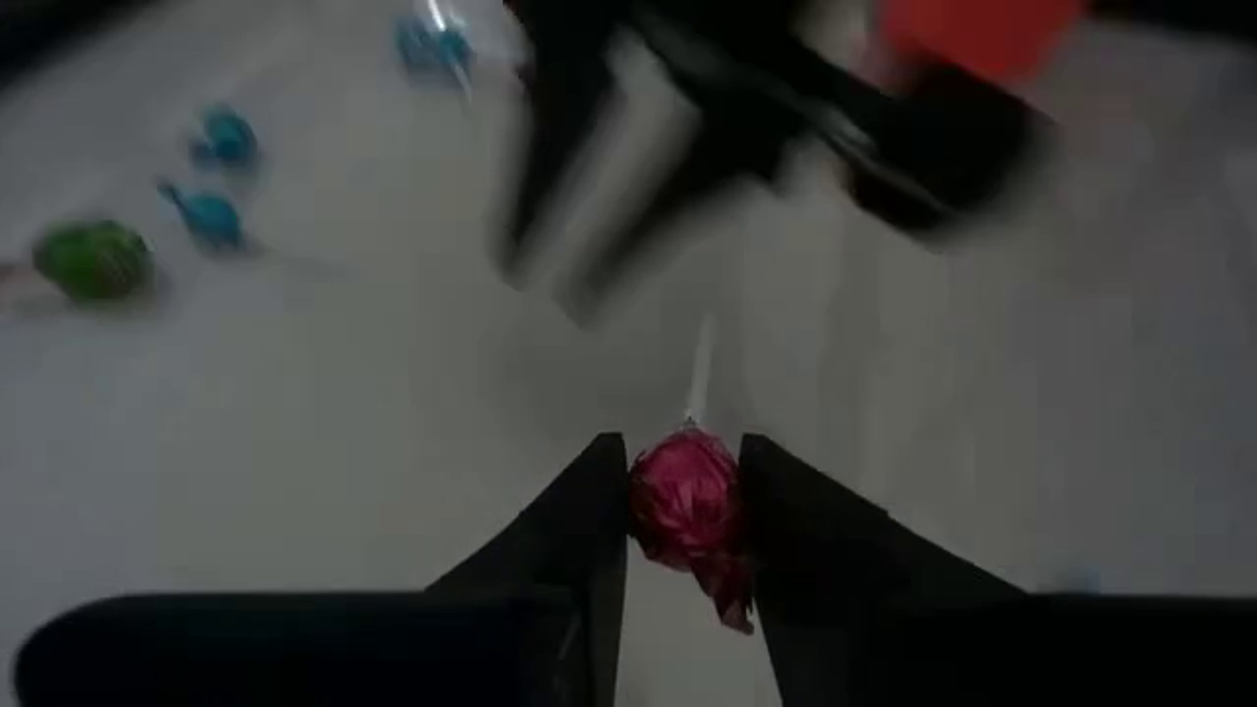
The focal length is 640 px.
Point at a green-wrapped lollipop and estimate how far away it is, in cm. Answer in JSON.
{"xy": [93, 262], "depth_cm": 24.3}
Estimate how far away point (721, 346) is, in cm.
27.2
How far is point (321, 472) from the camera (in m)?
0.223
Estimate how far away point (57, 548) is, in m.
0.200
